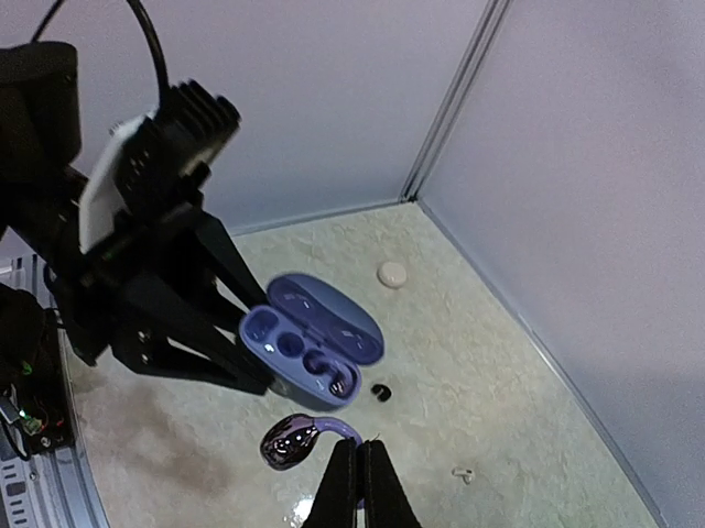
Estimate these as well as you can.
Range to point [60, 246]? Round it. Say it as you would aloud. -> Sixteen centimetres
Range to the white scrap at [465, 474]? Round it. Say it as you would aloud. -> Forty-three centimetres
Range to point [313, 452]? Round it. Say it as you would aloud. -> Forty-one centimetres
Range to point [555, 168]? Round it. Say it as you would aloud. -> Fifty-six centimetres
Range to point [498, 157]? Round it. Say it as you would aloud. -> Sixty-five centimetres
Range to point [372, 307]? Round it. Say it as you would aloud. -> Fifty-nine centimetres
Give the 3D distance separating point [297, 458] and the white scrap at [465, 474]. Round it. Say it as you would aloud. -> Forty-four centimetres
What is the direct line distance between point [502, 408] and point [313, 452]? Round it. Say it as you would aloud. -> Thirty centimetres
